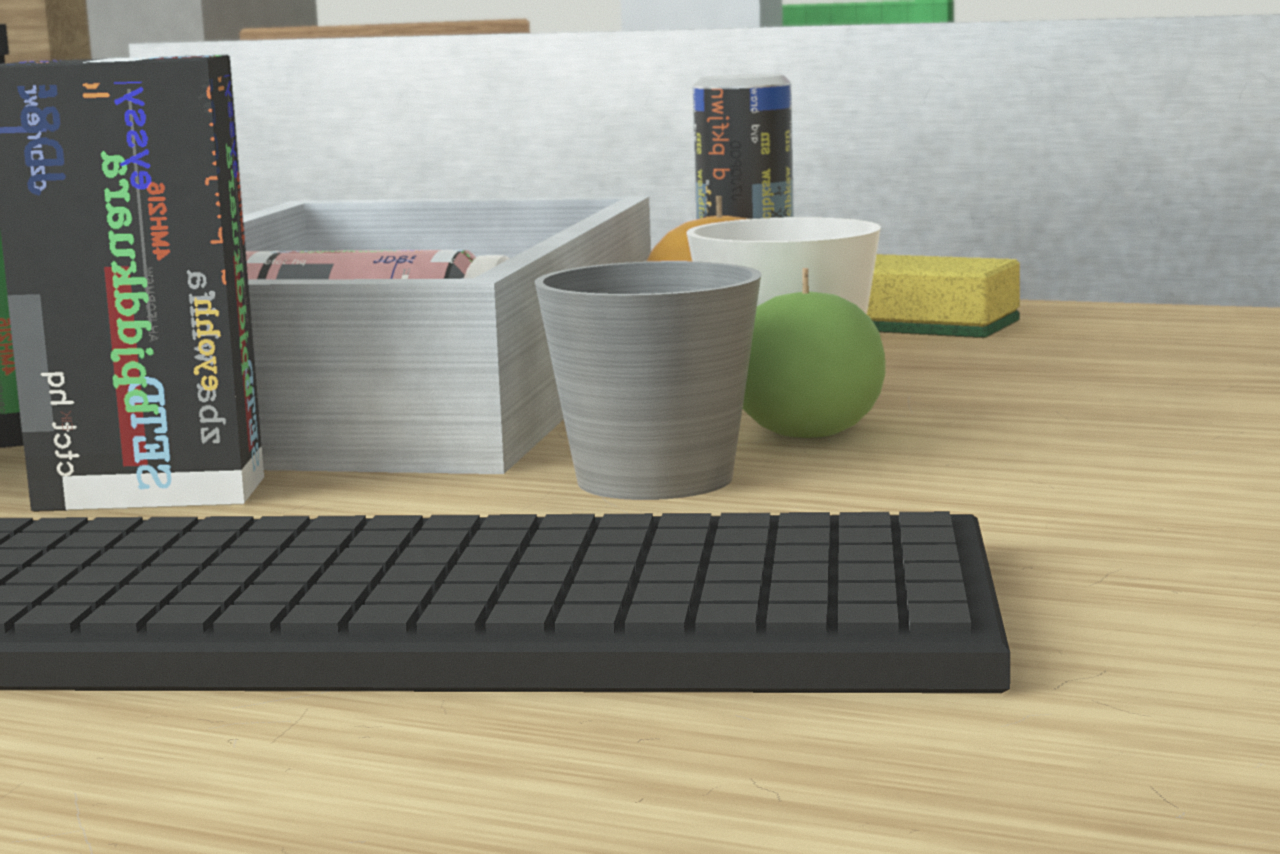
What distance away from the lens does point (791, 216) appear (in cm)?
105.9

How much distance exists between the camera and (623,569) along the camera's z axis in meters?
0.57

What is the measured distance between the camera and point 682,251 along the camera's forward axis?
0.93m

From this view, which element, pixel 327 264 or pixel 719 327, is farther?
pixel 327 264

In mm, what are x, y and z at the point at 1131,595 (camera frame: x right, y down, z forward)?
(148, 51, 589)

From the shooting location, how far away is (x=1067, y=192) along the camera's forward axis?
135.8 centimetres

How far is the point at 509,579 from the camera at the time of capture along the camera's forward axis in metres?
0.58

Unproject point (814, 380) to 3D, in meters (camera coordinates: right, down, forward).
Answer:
(0.069, -0.018, 0.773)

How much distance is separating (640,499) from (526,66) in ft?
2.77

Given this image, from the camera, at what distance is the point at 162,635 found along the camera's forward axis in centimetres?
54.0

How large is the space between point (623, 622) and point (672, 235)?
0.43 meters

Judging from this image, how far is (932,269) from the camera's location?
40.27 inches

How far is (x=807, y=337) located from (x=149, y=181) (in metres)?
0.26

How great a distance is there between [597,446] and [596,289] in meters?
0.07

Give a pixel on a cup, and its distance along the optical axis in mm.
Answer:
[651,372], 699 mm

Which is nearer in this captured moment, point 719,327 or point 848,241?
point 719,327

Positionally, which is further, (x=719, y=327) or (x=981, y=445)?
(x=981, y=445)

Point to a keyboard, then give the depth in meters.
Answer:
(502,603), 0.550 meters

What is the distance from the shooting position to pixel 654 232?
1.49 m
